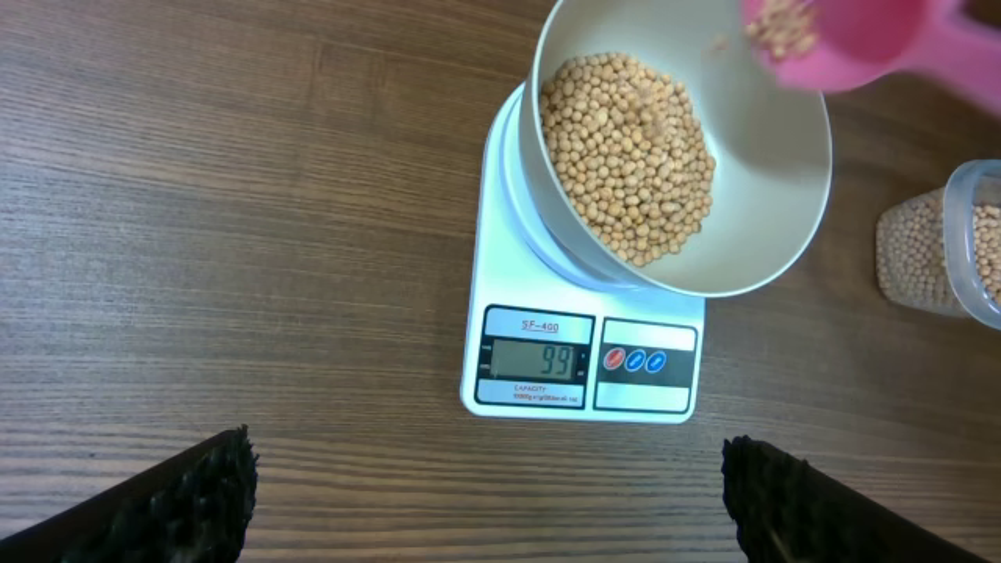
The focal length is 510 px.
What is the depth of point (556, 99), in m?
0.271
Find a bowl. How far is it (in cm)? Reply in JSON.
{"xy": [767, 127], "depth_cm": 28.7}
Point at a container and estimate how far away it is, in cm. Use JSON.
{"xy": [940, 229], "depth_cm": 34.4}
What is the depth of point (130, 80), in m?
0.258
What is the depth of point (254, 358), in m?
0.261
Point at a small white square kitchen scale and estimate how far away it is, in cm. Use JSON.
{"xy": [582, 341], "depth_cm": 29.6}
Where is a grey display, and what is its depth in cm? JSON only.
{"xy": [540, 360], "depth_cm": 28.9}
